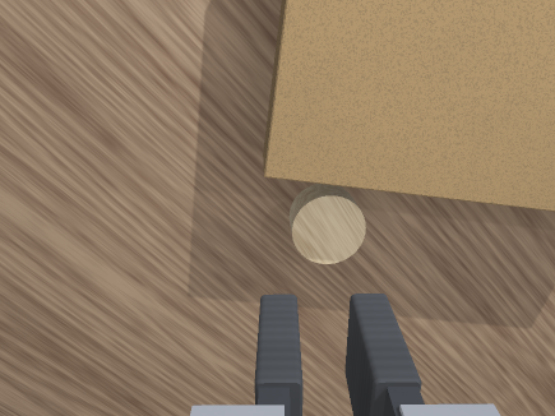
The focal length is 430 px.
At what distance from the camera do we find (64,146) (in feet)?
0.92

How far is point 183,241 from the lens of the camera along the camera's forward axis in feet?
1.01

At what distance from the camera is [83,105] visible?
10.79 inches

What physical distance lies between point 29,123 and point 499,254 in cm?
33.4

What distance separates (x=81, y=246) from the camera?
30.5cm

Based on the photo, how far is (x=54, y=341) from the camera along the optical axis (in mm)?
330

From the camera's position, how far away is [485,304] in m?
0.34

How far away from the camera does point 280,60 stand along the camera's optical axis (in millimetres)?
215

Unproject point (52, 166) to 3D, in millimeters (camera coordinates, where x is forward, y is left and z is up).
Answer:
(286, 147, 26)

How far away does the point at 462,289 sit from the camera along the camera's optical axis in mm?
329

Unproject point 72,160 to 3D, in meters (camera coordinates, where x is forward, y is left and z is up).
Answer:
(0.285, 0.134, 0.030)

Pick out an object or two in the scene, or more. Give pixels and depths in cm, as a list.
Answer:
- cylinder [327,223]: 27.7 cm
- box [484,69]: 22.0 cm
